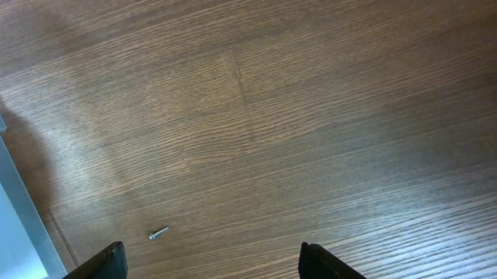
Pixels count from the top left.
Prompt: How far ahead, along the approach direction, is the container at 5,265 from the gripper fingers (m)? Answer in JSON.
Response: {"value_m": 0.148}

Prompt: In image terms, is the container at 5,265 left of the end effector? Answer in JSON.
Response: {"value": true}

